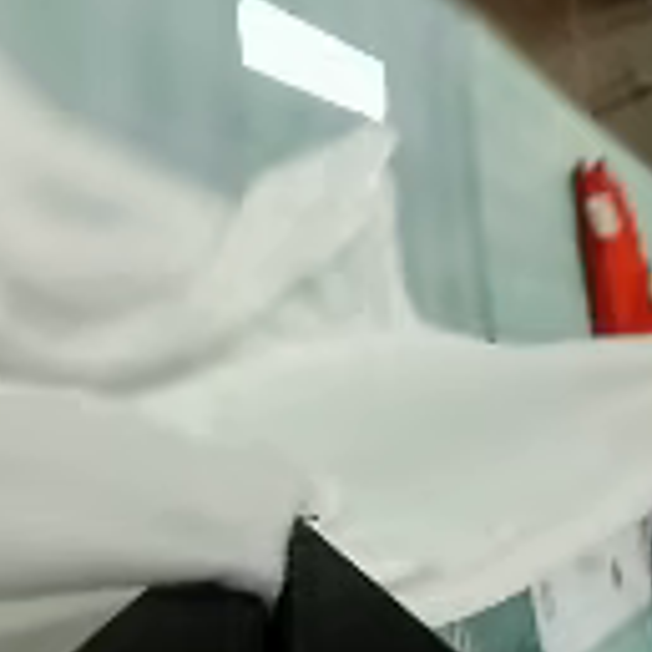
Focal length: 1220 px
Estimate the true distance between point (487, 128) and point (624, 639). Report lengths in centimeters. Tell me briefly.
Answer:
Close to 50.2cm.
Estimate the true distance between point (624, 280) and point (518, 189). Report lengths in centimeters. Tell me briefly.
Answer:
Close to 27.0cm.
Estimate the true distance between point (538, 240) and point (290, 32). Report lengths in centimeters. Tell me briefly.
Answer:
Close to 47.4cm.
What's the camera's distance to point (518, 133) (centimeters)? Tell me briefly.
Answer:
113.2cm, roughly.
does point (624, 280) sit closer to the lens than point (518, 189) does
(yes/no)
Answer:
No.
From where this photo was taken, how far away is point (290, 32) (centimeters)? Answer in a sentence.
Answer:
It's roughly 72.5cm from the lens.
What depth would a depth sensor at the camera report for point (538, 240) (centimeters)? Answer in a sentence.
Answer:
That's 113.6cm.
How far does point (487, 128) lie from the point of view of this shot (centimeters)? Answer in a sentence.
Answer:
The depth is 105.1cm.
